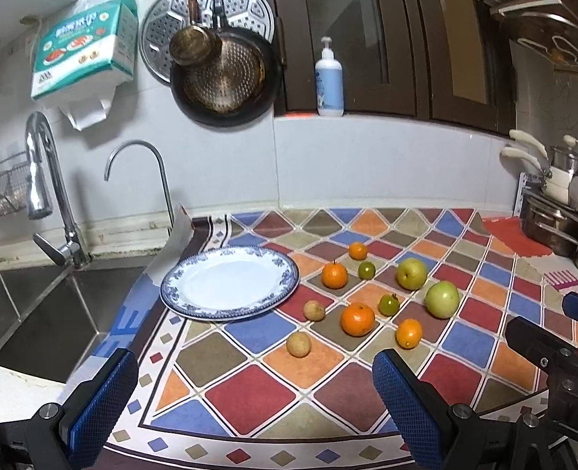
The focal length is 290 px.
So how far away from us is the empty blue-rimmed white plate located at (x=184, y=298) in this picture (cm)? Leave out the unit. 39.3
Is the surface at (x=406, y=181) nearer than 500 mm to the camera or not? no
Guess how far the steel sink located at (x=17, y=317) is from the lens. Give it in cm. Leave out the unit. 36.4
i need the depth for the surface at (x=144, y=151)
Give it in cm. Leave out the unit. 57.5
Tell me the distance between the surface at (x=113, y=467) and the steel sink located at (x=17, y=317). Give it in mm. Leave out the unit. 461
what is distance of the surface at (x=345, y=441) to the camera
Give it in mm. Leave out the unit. 196
